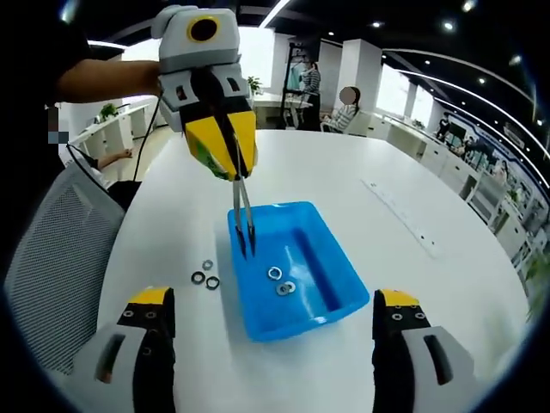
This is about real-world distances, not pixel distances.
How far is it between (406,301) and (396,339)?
3.5cm

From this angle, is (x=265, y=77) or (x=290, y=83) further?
(x=265, y=77)

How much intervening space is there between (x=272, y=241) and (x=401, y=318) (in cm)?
21.6

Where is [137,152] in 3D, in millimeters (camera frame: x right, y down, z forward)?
(-2396, -994, 2336)

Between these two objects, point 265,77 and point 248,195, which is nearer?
point 248,195

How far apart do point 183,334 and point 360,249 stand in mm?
281

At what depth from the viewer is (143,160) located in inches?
82.02

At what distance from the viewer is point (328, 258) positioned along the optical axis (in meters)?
0.219

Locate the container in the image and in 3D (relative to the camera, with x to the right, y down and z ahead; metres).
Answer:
[322,268], at (0.062, 0.077, 0.230)

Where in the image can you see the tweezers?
[250,234]

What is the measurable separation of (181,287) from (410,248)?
0.388 metres

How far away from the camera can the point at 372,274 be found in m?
0.232

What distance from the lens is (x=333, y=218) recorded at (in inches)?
12.80

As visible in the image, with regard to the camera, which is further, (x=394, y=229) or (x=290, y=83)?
(x=290, y=83)

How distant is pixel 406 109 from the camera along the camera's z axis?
3873 mm

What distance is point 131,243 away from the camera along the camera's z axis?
22.8 cm

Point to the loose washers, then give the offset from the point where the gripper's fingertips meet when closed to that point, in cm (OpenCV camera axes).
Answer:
(198, 277), offset (-10.5, 2.5, 8.4)

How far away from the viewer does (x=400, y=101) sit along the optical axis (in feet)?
12.134

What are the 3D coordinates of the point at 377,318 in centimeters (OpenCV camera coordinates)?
(5.7, 6.1, 7.8)

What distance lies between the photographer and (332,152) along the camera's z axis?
601 millimetres
